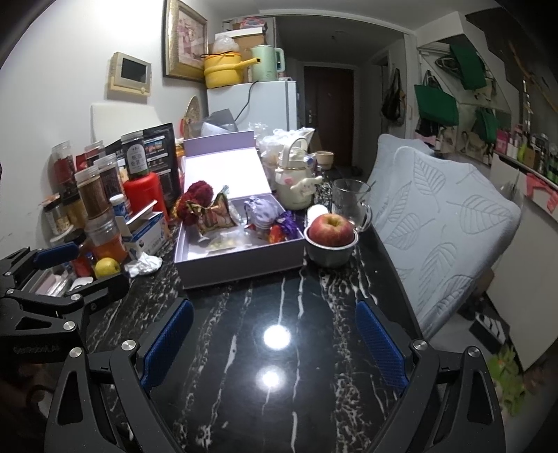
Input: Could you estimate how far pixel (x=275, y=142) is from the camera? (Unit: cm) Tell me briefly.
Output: Around 61.0 centimetres.
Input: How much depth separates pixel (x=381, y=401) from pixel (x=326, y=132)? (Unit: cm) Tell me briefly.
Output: The gap is 334.9 centimetres.
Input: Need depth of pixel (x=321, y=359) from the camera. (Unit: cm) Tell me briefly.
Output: Pixel (x=321, y=359) sits about 23.2 centimetres away.
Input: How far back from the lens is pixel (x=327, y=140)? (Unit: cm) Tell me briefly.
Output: About 359.0 centimetres.
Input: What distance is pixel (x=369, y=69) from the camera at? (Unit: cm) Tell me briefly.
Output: Pixel (x=369, y=69) sits about 241.6 centimetres away.
